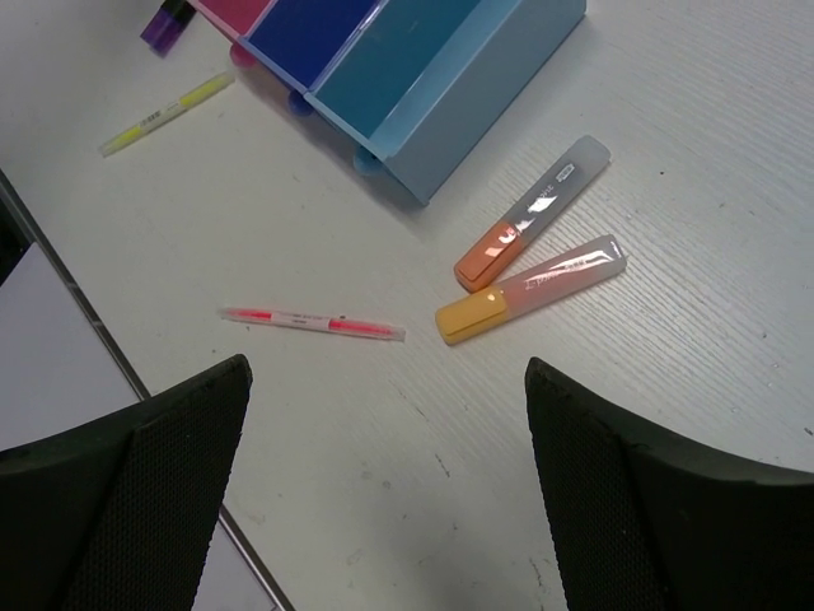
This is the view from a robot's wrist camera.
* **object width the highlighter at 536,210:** 2.3cm.
